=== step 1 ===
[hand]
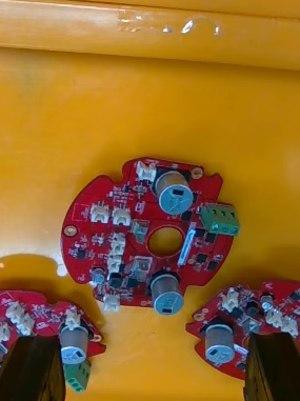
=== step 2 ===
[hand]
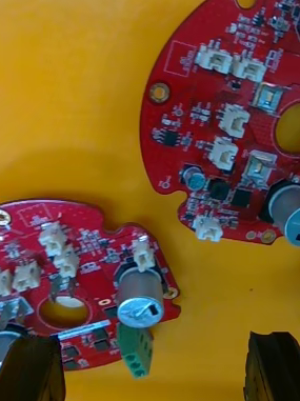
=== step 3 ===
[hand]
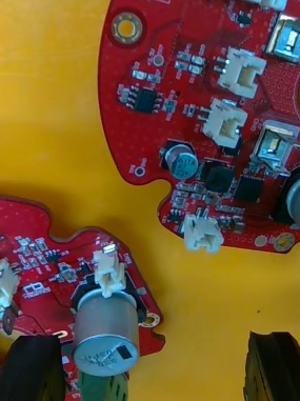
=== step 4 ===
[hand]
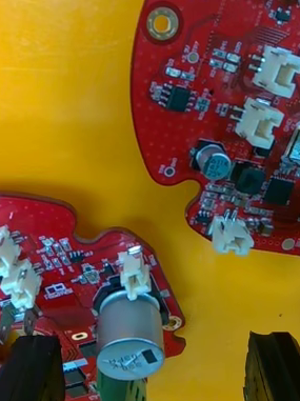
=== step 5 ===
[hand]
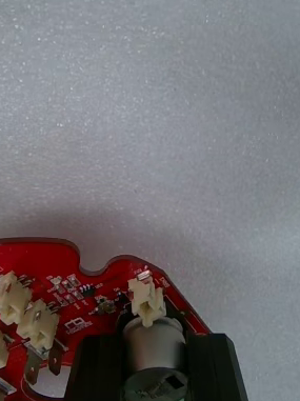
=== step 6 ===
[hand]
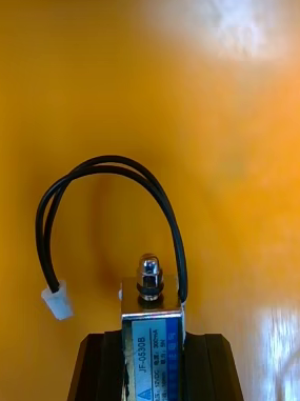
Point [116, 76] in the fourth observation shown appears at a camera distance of 9.1 cm.
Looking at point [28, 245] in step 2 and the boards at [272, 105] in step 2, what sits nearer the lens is the boards at [272, 105] in step 2.
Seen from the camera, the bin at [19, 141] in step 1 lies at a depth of 20.0 cm.
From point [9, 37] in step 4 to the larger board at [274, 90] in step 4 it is 5.7 cm.
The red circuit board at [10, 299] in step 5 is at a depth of 10.2 cm.
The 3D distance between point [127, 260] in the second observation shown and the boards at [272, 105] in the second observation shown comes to 7.4 cm.
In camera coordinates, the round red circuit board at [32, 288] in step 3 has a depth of 11.1 cm.
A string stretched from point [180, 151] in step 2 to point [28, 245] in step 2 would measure 6.3 cm.
